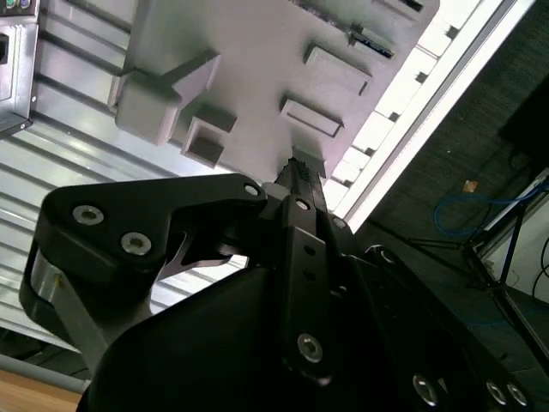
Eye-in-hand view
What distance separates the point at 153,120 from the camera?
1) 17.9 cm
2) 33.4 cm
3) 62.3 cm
1
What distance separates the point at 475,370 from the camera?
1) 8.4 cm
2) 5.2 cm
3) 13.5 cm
1
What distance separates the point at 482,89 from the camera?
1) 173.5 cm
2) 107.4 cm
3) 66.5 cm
2
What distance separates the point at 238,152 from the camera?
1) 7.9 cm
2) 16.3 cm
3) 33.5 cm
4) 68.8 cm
3
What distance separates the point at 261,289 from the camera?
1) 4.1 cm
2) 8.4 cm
2
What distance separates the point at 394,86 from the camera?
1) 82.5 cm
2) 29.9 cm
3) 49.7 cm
2
